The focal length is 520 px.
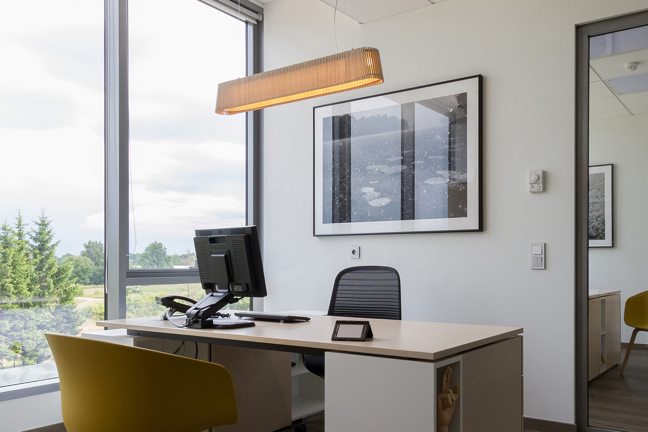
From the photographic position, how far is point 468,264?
3463 mm

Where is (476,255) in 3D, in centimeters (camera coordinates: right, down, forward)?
(100, 26, 343)

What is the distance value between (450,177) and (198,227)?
198 cm

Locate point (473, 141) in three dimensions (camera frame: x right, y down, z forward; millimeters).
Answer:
(985, -490, 3451)

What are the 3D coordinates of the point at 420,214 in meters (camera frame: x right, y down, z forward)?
(0.67, -0.01, 3.65)

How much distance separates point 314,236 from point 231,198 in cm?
82

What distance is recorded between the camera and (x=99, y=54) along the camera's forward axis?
3.52m

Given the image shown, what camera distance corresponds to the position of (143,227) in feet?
12.2

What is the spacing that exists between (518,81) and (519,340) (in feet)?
5.94

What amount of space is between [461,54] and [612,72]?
94cm

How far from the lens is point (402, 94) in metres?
3.80

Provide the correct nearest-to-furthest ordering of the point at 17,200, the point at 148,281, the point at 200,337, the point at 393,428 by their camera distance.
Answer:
the point at 393,428, the point at 200,337, the point at 17,200, the point at 148,281

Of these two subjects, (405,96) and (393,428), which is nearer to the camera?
(393,428)

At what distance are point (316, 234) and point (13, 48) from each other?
2.37m

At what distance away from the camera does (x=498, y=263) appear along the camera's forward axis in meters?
3.35

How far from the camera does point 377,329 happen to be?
2281 millimetres

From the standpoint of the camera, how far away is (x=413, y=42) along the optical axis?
3.79m

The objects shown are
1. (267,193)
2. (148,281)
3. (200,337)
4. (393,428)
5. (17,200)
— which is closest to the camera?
(393,428)

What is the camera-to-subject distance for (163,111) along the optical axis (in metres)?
3.93

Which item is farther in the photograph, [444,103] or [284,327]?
[444,103]

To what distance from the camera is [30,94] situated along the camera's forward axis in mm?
3156

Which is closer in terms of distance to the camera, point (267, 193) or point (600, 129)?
point (600, 129)

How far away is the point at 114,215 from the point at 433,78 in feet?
7.82
